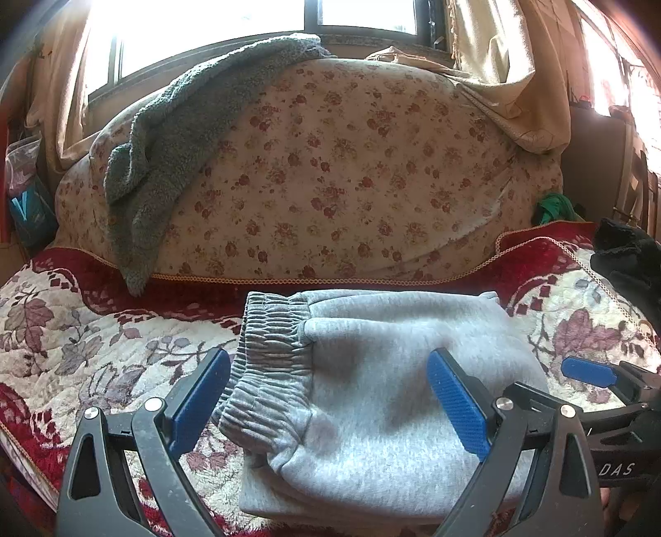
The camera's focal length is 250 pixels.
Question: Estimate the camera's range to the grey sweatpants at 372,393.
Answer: About 15.1 cm

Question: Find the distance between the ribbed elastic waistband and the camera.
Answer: About 16.2 cm

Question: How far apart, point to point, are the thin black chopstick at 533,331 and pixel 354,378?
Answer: I don't see the thin black chopstick anywhere in the frame.

